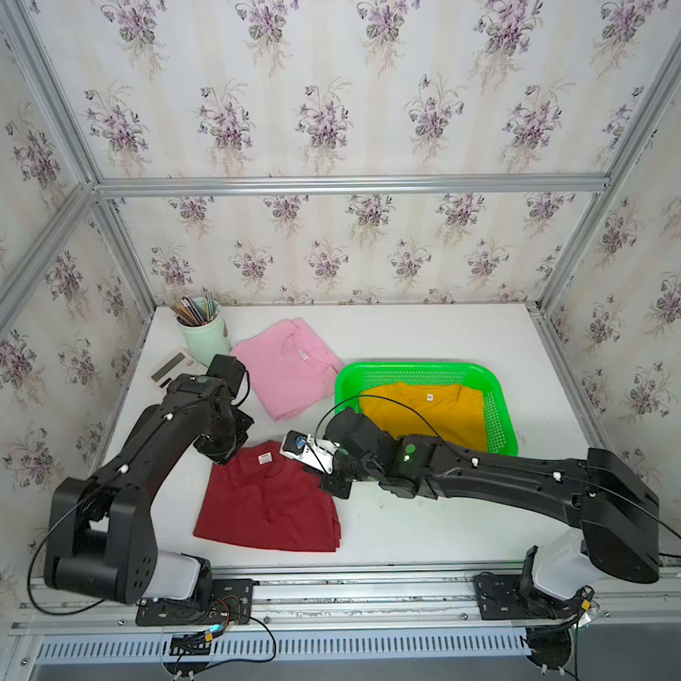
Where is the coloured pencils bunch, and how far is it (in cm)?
(188, 312), 102.5 cm
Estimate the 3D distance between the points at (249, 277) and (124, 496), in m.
0.851
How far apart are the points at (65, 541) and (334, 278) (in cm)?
92.3
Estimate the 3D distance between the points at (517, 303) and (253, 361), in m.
0.799
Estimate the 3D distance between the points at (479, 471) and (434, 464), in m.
0.058
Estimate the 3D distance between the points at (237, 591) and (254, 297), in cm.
77.0
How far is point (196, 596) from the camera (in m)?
0.654
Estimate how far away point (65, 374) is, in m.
0.901
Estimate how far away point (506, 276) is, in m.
1.203
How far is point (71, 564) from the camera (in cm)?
42.9
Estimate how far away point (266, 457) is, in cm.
82.8
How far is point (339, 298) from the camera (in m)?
1.263
